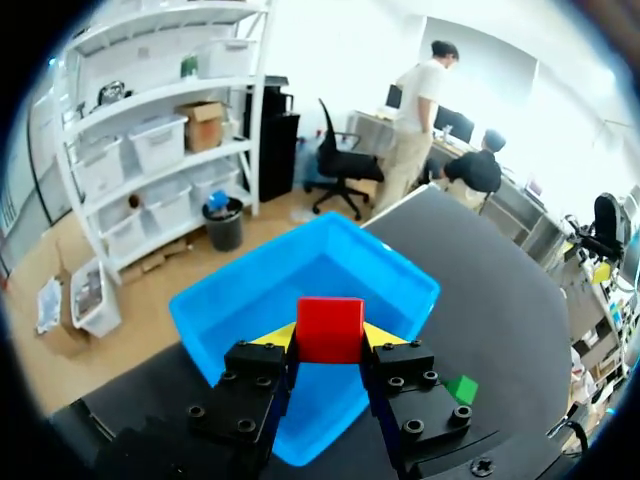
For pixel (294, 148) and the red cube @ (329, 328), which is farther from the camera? pixel (294, 148)
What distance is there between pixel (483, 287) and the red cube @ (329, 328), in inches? 15.3 in
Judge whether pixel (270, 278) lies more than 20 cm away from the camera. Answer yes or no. yes
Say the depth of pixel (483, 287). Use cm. 33.2 cm
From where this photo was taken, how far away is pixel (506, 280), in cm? 36.2 cm
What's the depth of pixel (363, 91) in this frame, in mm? 2046 mm
